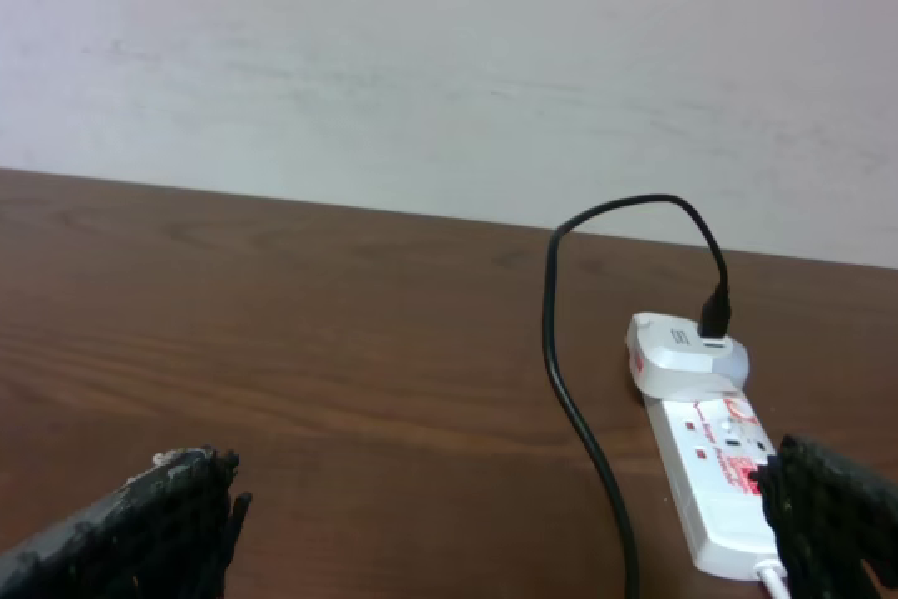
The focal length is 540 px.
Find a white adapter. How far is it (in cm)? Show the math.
Pixel: (687, 368)
Edges: (662, 458), (763, 430)
Apparent span = √((763 - 662)² + (458 - 430)²) = 105 px
Actual span ≈ 6.3 cm
Distance = focal length × actual span / apparent span = 540 × 6.3 / 105 = 32.4 cm
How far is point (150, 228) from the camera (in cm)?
54.7
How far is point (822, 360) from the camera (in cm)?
43.4
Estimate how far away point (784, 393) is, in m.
0.392
